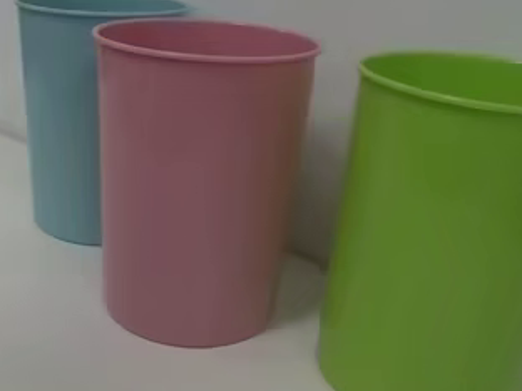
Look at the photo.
Q: Planning a pinch grasp: is the pink bin seen at (201, 154) narrower than the 3 inches finger gap? Write 1 for yes and 0 for no.
A: 0
Q: I'm trying to tell which is farther from the camera, the pink bin seen at (201, 154) or the lime green bin seen at (460, 216).
A: The pink bin.
Q: Give me the depth of the light blue bin seen at (59, 67).
A: 23 inches.
Q: Can u tell how long the pink bin seen at (201, 154) is
A: 11 inches.
